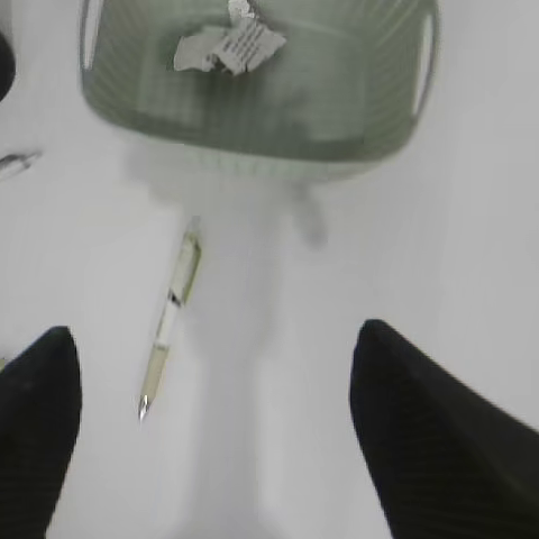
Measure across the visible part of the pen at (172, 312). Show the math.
Physical size ≈ 14.1 cm
Edges: (142, 420), (196, 232)
Size in the image = √((196 − 142)² + (420 − 232)²) = 196 px
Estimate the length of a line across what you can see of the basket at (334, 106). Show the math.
Physical size ≈ 20.4 cm
Edges: (83, 89), (428, 89)
Size in the image = 428 − 83 = 345 px
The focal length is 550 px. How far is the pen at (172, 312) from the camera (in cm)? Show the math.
Depth = focal length × physical size ÷ size in the image = 550 × 14.1 ÷ 196 = 39.6 cm
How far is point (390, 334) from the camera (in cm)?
11.1
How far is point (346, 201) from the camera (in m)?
0.405
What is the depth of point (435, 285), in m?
0.399
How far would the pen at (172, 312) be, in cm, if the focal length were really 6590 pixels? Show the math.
Depth = focal length × physical size ÷ size in the image = 6590 × 14.1 ÷ 196 = 474.1 cm
